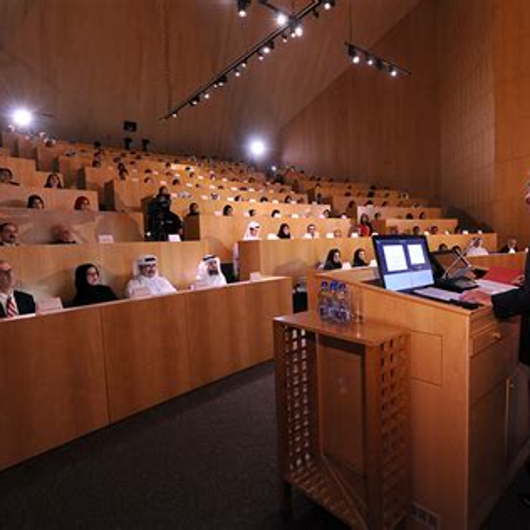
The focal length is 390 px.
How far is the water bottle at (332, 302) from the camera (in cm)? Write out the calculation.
Edge pixels: (331, 280), (331, 320)
Real size ≈ 15.9 cm
Size in pixels = 320 - 280 = 40 px
Depth = focal length × real size / size in pixels = 390 × 15.9 / 40 = 155.0 cm
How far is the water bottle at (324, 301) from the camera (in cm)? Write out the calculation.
Edge pixels: (324, 281), (323, 317)
Real size ≈ 14.8 cm
Size in pixels = √((324 - 323)² + (317 - 281)²) = 36 px
Depth = focal length × real size / size in pixels = 390 × 14.8 / 36 = 160.3 cm
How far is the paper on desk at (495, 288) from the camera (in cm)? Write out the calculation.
Edge pixels: (476, 281), (514, 288)
Real size ≈ 15.6 cm
Size in pixels = √((514 - 476)² + (288 - 281)²) = 39 px
Depth = focal length × real size / size in pixels = 390 × 15.6 / 39 = 156.0 cm
